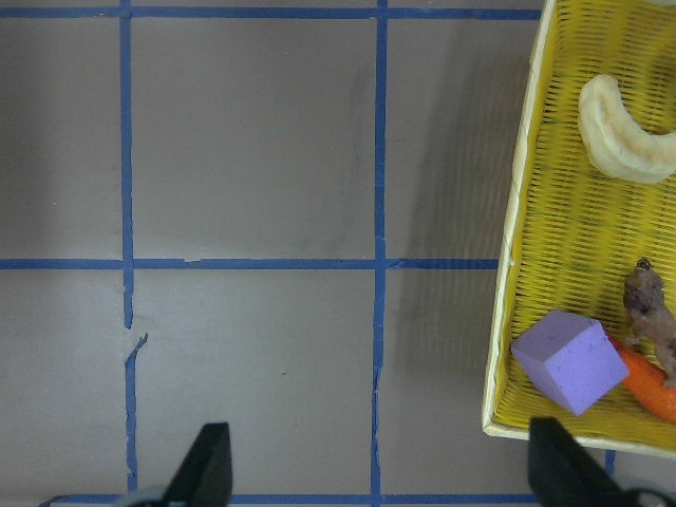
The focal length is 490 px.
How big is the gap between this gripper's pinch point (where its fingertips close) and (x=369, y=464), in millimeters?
362

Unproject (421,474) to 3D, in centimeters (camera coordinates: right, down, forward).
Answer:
(8.3, 22.0, 49.0)

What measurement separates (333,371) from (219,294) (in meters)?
0.135

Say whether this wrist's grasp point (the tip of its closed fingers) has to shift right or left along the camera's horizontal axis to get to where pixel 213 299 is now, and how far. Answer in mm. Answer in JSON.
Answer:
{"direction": "left", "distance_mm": 134}

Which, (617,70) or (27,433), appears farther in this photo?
(27,433)

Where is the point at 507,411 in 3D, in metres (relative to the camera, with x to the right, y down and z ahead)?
(0.150, 0.140, 0.438)

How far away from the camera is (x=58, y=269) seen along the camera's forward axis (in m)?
0.474

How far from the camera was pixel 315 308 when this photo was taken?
478 millimetres

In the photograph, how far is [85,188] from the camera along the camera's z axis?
46.8 cm

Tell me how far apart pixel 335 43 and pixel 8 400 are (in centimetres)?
47.2

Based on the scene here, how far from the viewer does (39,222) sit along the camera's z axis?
47.0cm

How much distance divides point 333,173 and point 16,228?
1.016ft

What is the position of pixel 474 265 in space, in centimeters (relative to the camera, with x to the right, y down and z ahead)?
(13.2, 1.0, 47.7)

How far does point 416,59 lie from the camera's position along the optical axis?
46.2 centimetres

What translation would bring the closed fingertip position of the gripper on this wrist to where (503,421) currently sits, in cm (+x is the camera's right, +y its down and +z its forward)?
(12.7, 8.4, 25.6)

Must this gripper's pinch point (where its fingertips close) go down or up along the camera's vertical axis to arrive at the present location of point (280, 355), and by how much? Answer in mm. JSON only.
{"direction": "down", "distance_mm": 40}

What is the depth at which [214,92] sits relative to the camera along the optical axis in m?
0.462

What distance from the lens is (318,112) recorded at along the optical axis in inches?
18.29

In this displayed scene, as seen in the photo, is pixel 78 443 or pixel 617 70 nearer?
pixel 617 70

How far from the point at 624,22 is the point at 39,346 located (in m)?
0.617

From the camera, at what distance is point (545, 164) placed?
1.514 feet

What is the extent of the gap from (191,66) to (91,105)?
0.102 m

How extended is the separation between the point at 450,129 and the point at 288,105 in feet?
0.509

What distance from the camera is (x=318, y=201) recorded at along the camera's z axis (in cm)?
47.1
